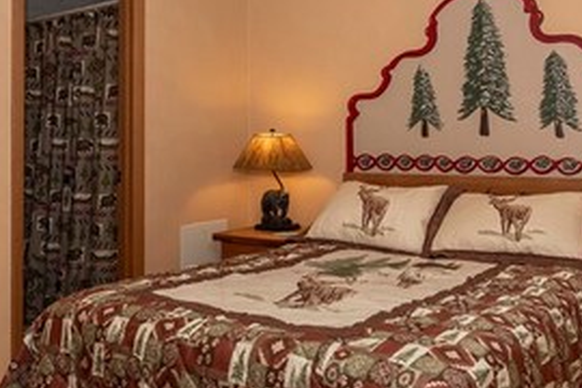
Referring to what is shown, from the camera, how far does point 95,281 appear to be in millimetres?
4016

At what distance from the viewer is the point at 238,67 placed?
419 cm

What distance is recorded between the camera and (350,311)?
1.97 meters

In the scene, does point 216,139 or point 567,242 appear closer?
point 567,242

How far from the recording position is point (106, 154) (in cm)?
388

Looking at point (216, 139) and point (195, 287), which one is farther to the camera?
point (216, 139)

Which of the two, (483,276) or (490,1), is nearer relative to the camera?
(483,276)

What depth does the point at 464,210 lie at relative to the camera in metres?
2.96

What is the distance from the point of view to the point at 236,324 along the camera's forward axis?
72.2 inches

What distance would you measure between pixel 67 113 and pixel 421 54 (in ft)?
7.05

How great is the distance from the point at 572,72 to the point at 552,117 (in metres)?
0.23

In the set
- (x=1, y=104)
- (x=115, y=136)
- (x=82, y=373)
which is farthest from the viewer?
(x=115, y=136)

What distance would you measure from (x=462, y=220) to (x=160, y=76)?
181cm

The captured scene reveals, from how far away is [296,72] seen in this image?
13.2 ft

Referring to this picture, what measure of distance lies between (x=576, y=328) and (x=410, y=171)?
158 cm

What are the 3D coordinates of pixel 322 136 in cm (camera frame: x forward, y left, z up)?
(393, -18, 34)

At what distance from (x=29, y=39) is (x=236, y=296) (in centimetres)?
303

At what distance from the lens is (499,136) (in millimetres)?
3337

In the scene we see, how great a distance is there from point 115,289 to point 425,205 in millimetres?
1452

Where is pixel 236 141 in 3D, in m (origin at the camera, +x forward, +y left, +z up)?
(4.22, 0.34, 0.34)

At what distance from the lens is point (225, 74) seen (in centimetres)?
411

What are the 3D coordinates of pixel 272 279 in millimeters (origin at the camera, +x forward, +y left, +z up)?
(2425, 63, -290)

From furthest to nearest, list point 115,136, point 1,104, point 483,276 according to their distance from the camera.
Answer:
point 115,136, point 1,104, point 483,276
